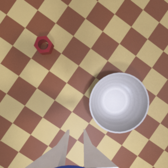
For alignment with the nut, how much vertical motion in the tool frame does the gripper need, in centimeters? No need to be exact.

up by 14cm

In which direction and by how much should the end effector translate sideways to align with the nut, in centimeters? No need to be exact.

left by 8cm

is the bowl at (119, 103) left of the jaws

no

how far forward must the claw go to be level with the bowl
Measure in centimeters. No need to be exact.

~9cm

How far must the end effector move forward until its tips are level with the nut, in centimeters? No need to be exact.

~10cm

